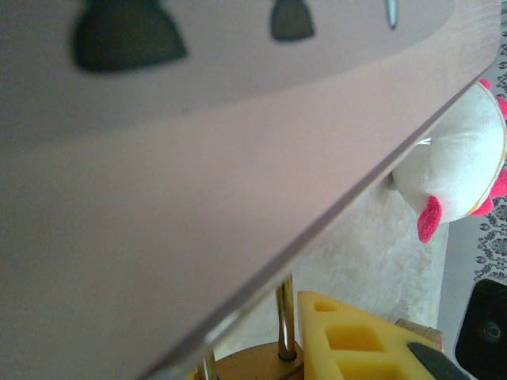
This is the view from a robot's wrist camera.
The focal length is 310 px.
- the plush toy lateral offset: 14.9 centimetres to the right.
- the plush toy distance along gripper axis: 14.2 centimetres.
